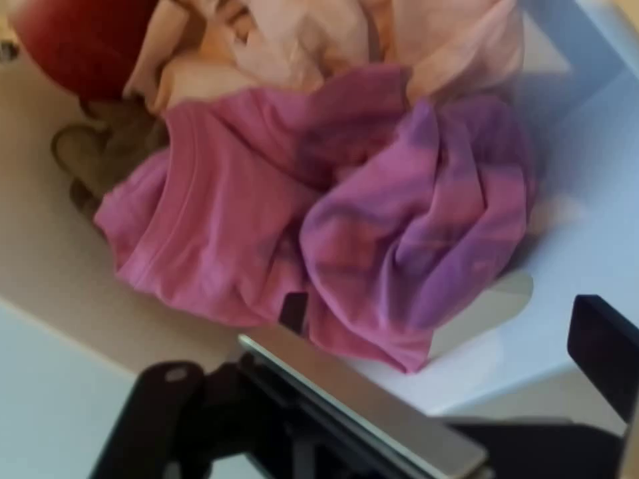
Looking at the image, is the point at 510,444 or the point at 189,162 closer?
the point at 510,444

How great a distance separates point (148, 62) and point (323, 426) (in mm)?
259

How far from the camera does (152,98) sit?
0.973ft

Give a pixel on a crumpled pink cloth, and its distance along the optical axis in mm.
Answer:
(227, 213), 246 mm

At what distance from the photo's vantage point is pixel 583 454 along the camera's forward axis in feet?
0.28

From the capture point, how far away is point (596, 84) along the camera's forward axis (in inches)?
10.64

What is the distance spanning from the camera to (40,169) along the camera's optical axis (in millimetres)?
326

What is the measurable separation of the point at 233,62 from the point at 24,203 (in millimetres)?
155

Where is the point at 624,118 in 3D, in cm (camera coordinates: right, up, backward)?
(17.2, 6.9, -26.7)

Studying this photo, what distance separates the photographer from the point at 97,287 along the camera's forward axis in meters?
0.30

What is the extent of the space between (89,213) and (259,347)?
248mm

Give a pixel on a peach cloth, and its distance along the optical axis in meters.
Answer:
(300,40), 0.249 meters

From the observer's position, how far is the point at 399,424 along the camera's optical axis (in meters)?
0.08

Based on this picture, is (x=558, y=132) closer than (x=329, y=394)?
No

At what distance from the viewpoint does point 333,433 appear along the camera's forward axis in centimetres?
8.7

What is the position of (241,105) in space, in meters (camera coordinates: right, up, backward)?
(-0.039, 0.068, -0.250)

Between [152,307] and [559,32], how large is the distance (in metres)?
0.29

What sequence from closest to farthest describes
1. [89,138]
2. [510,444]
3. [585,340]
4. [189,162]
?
[510,444], [585,340], [189,162], [89,138]

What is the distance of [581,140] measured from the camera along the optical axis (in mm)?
284
